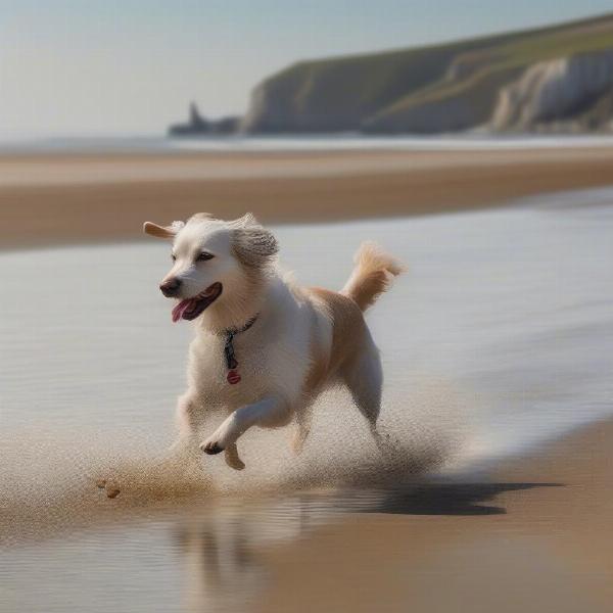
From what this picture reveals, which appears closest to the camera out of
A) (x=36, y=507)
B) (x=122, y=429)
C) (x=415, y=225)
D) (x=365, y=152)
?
(x=36, y=507)

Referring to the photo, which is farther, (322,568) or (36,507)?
(36,507)

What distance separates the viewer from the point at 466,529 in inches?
237

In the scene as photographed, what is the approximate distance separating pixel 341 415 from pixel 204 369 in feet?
4.64

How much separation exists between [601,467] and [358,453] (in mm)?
1104

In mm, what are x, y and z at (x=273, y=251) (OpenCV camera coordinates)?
(-139, -228, 6934)

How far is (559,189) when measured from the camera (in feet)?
97.9

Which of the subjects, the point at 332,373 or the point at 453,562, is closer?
the point at 453,562

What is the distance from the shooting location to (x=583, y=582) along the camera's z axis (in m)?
5.22

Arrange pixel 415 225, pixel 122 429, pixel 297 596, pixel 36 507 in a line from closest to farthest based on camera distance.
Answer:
pixel 297 596 → pixel 36 507 → pixel 122 429 → pixel 415 225

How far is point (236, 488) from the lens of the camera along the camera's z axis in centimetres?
676

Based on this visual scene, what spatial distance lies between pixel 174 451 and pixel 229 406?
34 cm

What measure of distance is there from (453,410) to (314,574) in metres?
3.29

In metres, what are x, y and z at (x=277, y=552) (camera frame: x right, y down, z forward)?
(-0.10, 0.84, 5.70)

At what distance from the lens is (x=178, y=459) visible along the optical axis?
7.00 m

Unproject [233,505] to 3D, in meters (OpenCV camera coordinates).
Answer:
(-0.28, 0.77, 6.47)

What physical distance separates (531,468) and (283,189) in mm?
24197

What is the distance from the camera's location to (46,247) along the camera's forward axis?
63.6 ft

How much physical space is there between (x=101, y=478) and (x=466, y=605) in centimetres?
236

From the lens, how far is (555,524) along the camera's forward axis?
20.0 feet

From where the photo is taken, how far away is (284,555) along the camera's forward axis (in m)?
5.65

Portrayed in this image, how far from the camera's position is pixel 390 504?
651 cm
